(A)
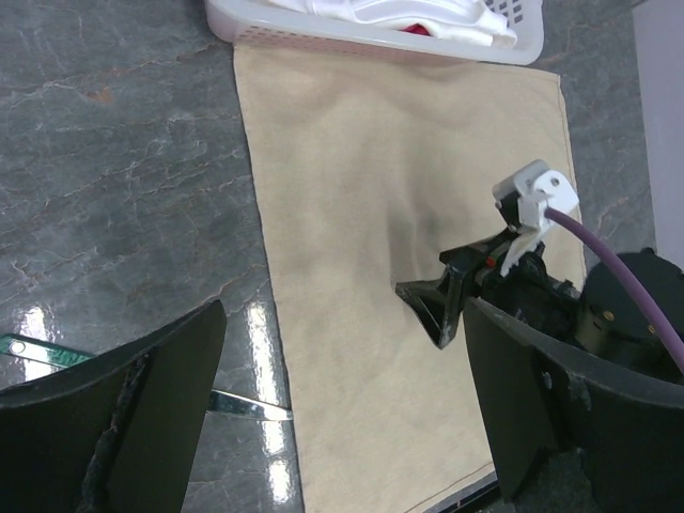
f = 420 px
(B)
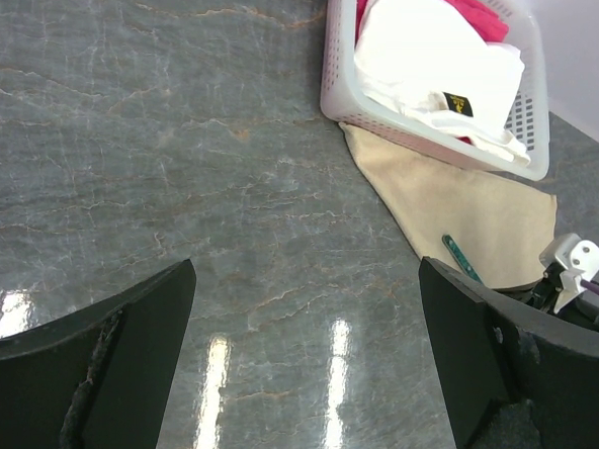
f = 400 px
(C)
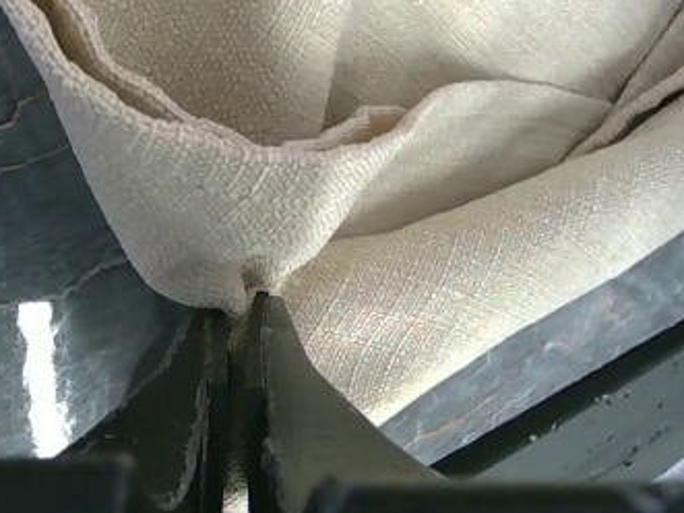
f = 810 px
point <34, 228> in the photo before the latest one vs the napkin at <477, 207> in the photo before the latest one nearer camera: point <34, 228> in the photo before the latest one
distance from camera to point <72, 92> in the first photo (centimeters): 30.2
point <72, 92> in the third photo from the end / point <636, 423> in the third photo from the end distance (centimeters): 37.1
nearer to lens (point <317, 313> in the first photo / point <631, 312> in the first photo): point <631, 312> in the first photo
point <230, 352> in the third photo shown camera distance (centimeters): 11.7
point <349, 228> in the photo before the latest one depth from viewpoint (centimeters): 46.8
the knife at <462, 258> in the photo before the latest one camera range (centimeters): 55.5
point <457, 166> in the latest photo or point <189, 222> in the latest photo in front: point <189, 222> in the latest photo
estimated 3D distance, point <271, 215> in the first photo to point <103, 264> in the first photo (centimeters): 13.9
